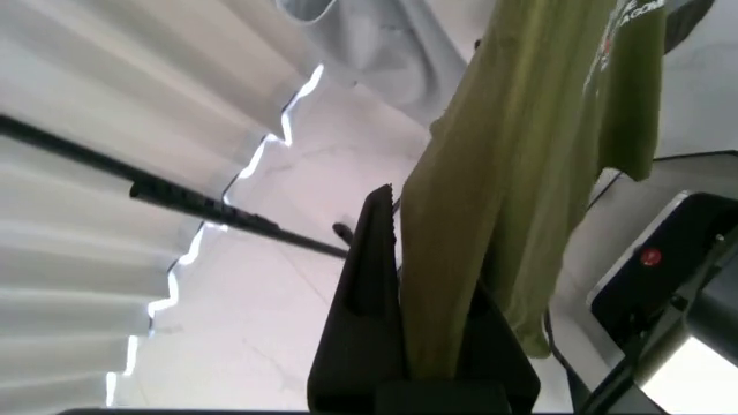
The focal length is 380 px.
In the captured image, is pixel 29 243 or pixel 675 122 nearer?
pixel 675 122

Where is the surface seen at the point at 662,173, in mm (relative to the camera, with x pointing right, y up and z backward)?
(526, 70, -656)

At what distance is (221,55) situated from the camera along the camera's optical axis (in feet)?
3.84

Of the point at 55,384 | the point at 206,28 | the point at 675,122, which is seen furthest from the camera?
the point at 55,384

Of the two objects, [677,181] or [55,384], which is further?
[55,384]

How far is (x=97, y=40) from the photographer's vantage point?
3.067 ft

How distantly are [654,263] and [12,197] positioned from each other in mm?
1519

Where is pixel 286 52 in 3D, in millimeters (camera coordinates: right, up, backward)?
(-286, 570, -1323)

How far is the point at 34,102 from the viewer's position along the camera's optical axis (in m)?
0.93

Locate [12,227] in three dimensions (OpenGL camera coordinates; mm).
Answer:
(-1020, -43, -1056)

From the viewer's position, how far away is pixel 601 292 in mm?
650

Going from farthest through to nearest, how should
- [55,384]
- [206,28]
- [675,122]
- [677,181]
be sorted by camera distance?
[55,384], [206,28], [675,122], [677,181]

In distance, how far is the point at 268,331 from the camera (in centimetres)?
127.5

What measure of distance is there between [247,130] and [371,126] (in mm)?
479

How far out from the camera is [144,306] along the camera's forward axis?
1504 mm

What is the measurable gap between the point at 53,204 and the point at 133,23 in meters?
0.59

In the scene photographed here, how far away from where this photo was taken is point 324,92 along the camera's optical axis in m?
1.44

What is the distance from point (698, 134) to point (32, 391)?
7.017 feet

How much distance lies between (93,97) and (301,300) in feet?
2.77

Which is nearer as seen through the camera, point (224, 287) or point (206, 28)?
point (206, 28)

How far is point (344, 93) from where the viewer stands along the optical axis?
138.7cm

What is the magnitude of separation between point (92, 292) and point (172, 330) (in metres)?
0.33

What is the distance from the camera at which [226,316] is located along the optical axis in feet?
4.49
